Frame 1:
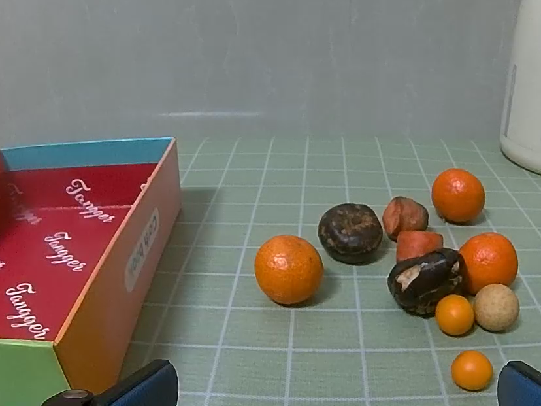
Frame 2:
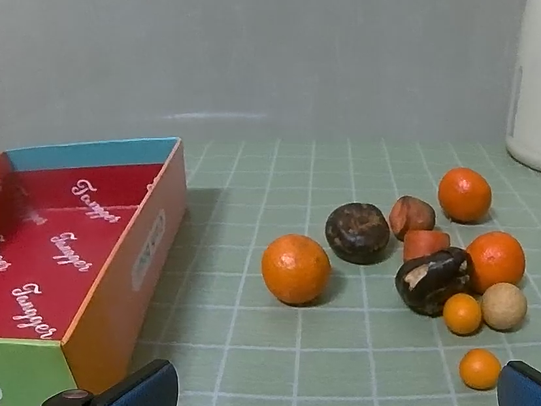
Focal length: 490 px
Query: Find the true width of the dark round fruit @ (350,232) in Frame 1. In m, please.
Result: About 0.042 m
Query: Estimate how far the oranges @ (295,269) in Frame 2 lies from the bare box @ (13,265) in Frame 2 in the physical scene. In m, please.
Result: About 0.209 m
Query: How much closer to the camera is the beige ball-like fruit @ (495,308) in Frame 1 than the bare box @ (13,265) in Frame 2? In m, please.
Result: 0.043 m
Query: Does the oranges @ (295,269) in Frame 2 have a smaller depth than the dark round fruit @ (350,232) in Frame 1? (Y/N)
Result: Y
